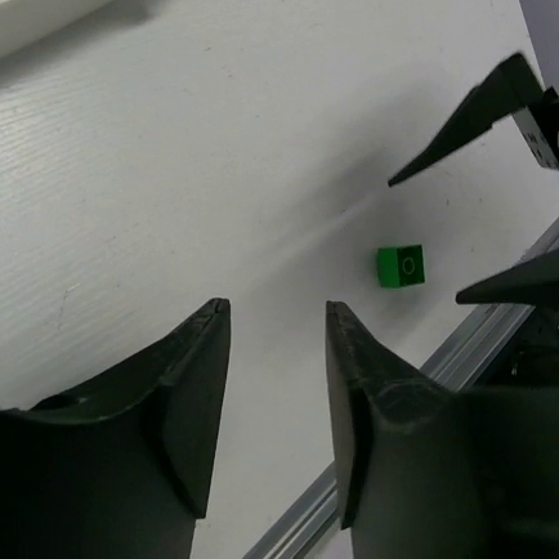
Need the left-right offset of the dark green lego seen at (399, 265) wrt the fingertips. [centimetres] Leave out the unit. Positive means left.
-8.7
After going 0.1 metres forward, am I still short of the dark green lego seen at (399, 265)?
yes
